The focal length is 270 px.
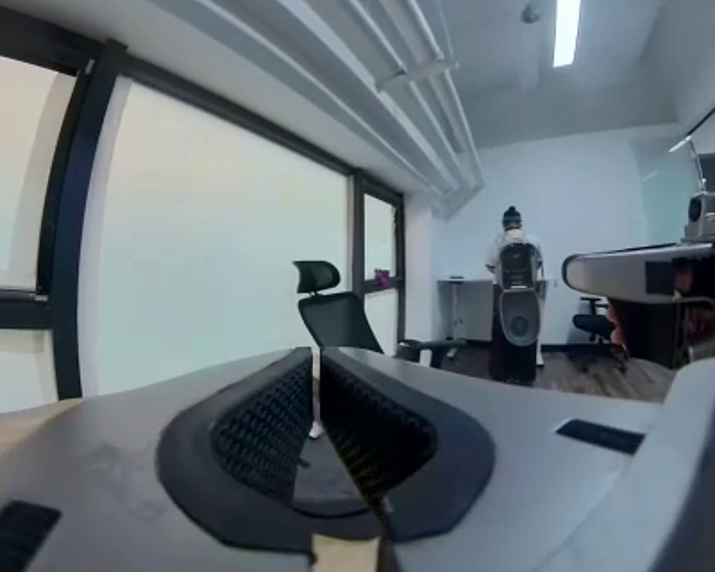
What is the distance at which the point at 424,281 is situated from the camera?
266.7 cm

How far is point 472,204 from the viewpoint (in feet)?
10.148

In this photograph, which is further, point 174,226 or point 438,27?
point 438,27

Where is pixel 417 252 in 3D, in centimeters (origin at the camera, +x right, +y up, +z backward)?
(58.7, 31.0, -265.3)

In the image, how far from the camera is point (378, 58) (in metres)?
0.912

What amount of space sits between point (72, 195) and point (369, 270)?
1900mm

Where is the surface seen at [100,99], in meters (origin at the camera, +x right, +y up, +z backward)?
(-0.751, 0.516, -0.445)

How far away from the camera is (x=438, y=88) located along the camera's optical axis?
118.1 centimetres

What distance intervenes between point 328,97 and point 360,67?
0.212 meters

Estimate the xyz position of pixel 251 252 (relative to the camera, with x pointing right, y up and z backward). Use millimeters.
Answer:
(-480, 139, -1159)

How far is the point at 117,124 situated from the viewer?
0.566 meters

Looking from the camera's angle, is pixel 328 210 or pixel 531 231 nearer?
pixel 328 210

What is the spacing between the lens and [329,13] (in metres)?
0.641

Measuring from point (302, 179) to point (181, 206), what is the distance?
29.70 inches

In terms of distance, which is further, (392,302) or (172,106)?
(392,302)

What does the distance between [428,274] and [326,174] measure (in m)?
1.483

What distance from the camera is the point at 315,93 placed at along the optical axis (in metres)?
0.973

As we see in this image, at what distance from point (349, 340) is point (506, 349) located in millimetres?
1549

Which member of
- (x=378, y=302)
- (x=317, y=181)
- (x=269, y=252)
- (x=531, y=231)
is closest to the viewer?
(x=269, y=252)

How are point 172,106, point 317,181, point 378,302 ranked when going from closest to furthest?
1. point 172,106
2. point 317,181
3. point 378,302

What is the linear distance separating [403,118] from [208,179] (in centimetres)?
125.1

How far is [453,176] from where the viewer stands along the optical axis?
271.2 cm

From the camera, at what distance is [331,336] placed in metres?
1.236
